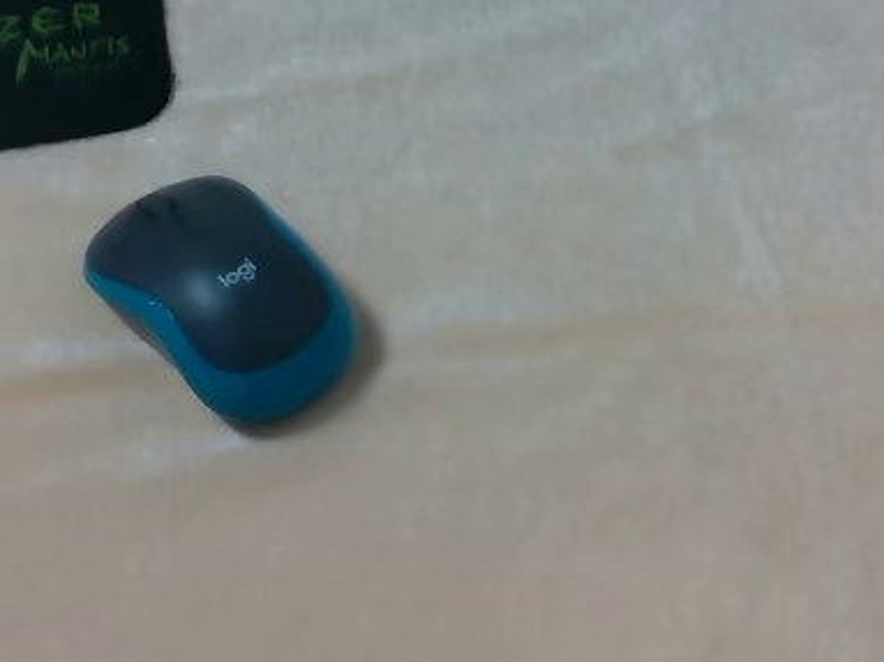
How far apart sideways are the gripper tips and the mouse at pixel (199, 264), and in what direction in cm? Reply in plain English. Answer: The side-to-side move that centers the gripper on the mouse at pixel (199, 264) is 7.1 centimetres to the left.
How far forward, along the gripper's axis, is the mouse at pixel (199, 264) from the tips of the jaws in cm? Reply in plain English. Answer: Measured along the approach axis, the fingertips are short of the mouse at pixel (199, 264) by 26.1 centimetres.
